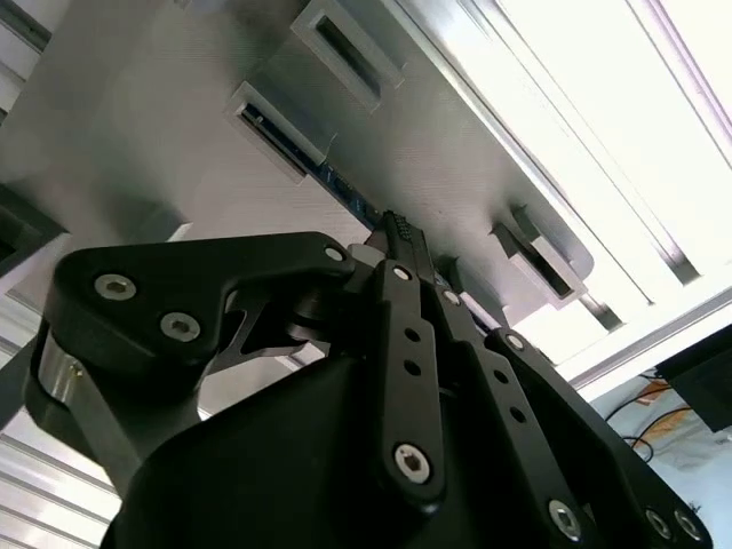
**Need depth of the spot at (501, 395) from the camera. No need to be exact.**
Approx. 9 centimeters

**Guess how far the spot at (358, 167) is from the lens. No need to be exact.**
Approx. 18 centimeters

**Measure the spot at (487, 136) to the spot at (477, 216), straight line. No need to be exact.**
Approx. 3 centimeters

**Check which of the spot at (388, 21) and the spot at (477, 216) is farther from the camera.**
The spot at (477, 216)

**the depth at the spot at (628, 120)? No need to be exact.**
Approx. 17 centimeters

**Is the spot at (386, 17) out past 30 centimeters from the camera? (yes/no)**
No

**What's the depth to the spot at (487, 136)? No need to be exact.**
Approx. 17 centimeters

**distance the spot at (628, 120) and the spot at (386, 17)
No need to be exact.**
Approx. 10 centimeters

